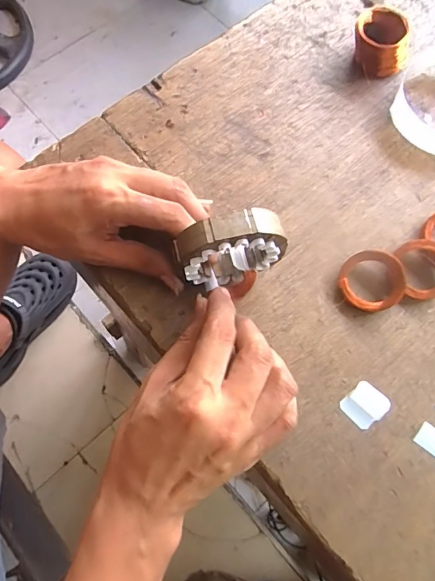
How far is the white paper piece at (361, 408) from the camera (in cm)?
29.2
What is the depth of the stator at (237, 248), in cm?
28.0
